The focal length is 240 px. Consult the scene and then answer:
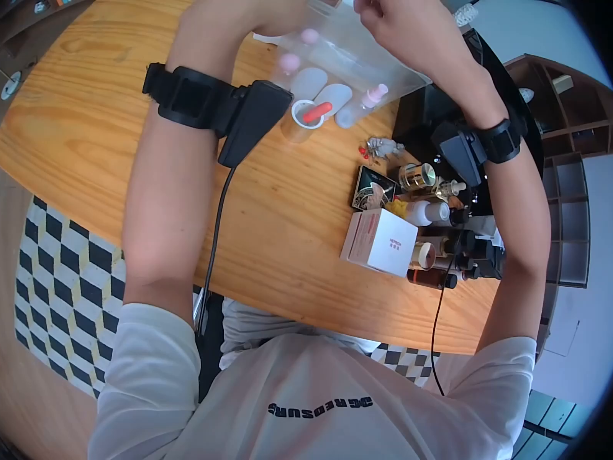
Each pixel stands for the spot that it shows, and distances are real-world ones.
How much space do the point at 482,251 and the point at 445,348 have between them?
256 millimetres

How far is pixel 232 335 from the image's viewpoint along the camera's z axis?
1.574 feet

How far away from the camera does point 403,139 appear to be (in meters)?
0.39

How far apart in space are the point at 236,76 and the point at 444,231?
16.72 inches

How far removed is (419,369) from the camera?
1.52 m

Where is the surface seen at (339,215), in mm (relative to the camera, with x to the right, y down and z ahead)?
(48, -21, 338)

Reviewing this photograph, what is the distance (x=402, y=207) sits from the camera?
1.069ft

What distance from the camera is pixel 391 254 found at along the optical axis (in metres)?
0.29

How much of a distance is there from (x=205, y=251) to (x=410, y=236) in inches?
10.52

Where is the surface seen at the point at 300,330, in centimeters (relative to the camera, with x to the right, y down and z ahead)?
(-0.9, 21.8, 48.4)

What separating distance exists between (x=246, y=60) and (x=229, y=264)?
325mm

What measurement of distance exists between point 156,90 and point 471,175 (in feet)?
0.91

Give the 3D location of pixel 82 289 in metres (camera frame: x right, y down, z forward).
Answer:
(-1.075, 0.299, 0.728)

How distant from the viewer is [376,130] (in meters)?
0.37

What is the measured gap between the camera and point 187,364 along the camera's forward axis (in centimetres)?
15.6

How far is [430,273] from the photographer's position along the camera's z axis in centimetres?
34.8

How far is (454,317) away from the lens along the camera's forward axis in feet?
1.46
